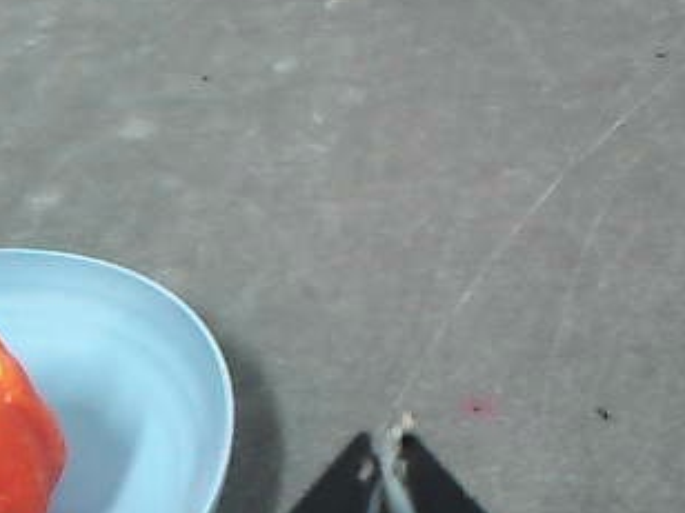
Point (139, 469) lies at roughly 0.29 m from the camera.
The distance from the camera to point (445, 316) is 0.33 m.
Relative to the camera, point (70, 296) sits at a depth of 0.34 m.
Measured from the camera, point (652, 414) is 0.29 m away.
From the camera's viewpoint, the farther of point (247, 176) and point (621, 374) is point (247, 176).
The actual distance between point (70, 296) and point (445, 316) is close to 0.12 m.
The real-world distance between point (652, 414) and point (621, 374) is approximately 0.02 m.
